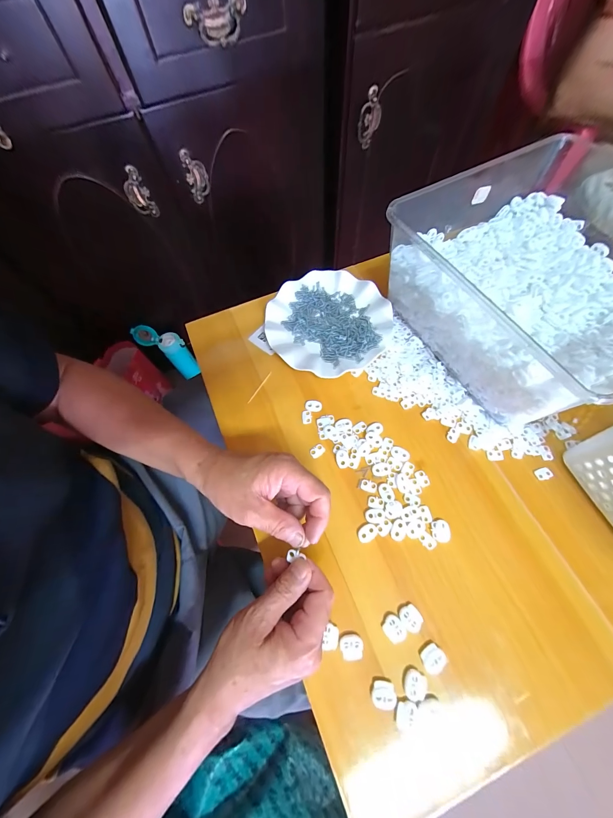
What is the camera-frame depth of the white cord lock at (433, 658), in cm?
28.0
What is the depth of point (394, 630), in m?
0.289
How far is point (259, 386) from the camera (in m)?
0.409
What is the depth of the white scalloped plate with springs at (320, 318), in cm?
43.6
